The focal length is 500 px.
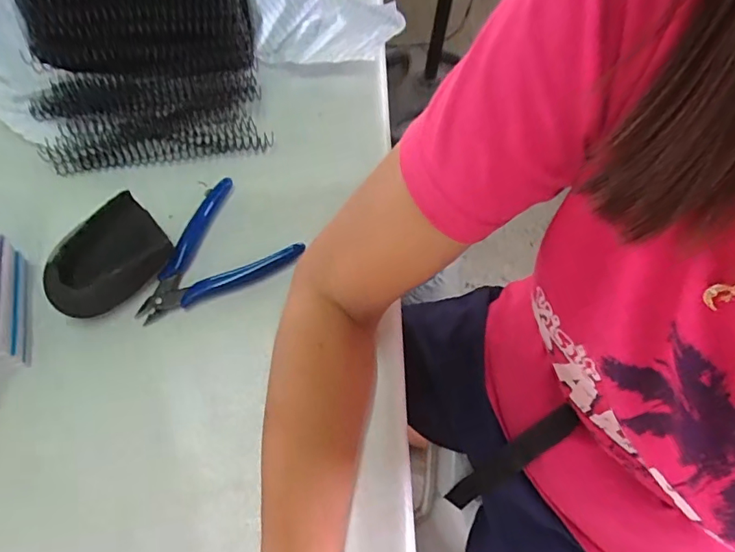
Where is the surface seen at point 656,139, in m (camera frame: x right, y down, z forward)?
(0.104, -0.049, 0.181)

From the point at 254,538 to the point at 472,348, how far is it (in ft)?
1.129

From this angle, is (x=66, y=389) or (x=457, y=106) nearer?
(x=457, y=106)

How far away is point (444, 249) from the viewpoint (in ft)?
0.890

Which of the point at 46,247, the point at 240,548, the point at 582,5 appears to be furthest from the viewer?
the point at 46,247

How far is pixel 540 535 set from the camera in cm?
46.8

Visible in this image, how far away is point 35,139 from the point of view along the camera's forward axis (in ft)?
1.345

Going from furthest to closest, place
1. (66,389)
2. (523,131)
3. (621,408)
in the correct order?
(66,389)
(621,408)
(523,131)

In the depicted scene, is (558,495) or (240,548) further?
(558,495)

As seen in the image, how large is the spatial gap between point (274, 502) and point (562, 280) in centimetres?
20.0

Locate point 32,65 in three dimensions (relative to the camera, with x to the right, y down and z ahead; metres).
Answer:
(-0.261, -0.164, 0.399)

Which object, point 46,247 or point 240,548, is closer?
point 240,548

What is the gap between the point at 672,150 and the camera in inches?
7.04

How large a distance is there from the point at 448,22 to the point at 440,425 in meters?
0.961

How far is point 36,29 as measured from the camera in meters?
0.388

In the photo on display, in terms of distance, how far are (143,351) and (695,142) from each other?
344mm

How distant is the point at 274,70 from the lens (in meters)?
0.449

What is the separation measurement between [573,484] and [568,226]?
10.55 inches

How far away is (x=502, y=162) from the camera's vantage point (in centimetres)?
22.1

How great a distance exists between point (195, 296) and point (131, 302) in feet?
0.147

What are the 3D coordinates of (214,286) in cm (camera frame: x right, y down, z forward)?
(-11.2, 0.8, 37.0)

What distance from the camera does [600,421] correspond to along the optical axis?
13.07 inches

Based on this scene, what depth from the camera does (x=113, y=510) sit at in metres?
0.314
